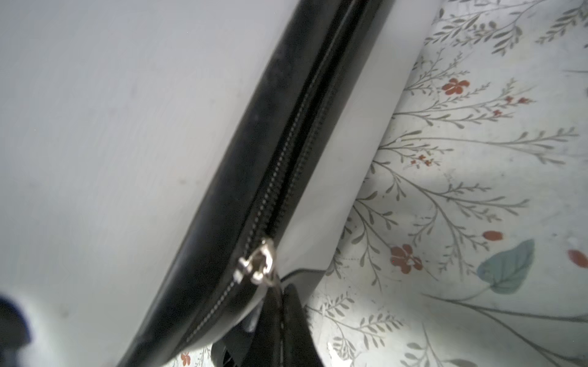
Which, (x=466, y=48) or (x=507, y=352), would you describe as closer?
(x=507, y=352)

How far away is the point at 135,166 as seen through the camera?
4.4cm

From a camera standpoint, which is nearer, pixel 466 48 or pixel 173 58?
pixel 173 58

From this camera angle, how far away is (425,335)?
126mm

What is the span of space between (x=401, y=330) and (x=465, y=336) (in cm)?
3.2

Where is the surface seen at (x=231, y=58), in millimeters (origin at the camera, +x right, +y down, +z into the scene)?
(-13, -28, 51)

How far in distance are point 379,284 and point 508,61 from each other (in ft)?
0.561

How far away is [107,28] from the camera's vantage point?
4.7 cm

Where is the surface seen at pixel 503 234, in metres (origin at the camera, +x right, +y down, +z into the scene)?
(0.129, 0.030, 0.120)

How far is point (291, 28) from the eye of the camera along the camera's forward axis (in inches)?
2.24

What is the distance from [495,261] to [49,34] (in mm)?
203

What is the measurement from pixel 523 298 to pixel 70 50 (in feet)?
0.675

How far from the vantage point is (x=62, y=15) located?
1.79 inches

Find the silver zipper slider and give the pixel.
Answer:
[258, 265]

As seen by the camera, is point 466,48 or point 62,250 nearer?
point 62,250

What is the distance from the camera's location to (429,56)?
17.3cm

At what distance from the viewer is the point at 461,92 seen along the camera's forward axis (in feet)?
0.500

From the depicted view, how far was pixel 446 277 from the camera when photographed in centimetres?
12.8
